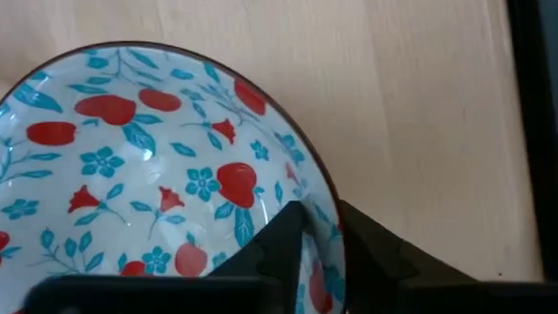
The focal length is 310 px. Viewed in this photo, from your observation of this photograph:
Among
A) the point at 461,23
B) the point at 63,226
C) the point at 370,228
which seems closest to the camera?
the point at 370,228

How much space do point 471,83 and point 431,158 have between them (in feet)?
0.123

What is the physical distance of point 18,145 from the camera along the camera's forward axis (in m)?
0.102

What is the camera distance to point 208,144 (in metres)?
0.117

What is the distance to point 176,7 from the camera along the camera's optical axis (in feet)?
0.472

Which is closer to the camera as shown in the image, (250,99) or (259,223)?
(250,99)

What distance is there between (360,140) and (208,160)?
0.069m

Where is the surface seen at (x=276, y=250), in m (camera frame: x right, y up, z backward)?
(-0.001, -0.021, -0.068)

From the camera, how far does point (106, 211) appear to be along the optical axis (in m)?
0.123

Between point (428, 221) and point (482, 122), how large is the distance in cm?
5.1

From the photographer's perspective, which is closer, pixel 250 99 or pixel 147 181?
pixel 250 99

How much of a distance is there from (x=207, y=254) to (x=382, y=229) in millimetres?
76

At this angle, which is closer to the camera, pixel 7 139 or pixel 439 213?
pixel 7 139

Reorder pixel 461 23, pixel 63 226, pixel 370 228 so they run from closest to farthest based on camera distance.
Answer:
pixel 370 228
pixel 63 226
pixel 461 23

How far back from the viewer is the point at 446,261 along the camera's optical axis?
14.4 cm

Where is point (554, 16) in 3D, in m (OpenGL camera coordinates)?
(0.113, 0.058, -0.127)

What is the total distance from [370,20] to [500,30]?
0.056 meters

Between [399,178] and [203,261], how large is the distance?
0.310 ft

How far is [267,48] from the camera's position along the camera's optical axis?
14.2 centimetres

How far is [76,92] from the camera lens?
0.325ft

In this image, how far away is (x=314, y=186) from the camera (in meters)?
0.085

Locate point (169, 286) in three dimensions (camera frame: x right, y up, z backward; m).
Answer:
(-0.012, -0.015, -0.034)

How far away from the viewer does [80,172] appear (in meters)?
0.116
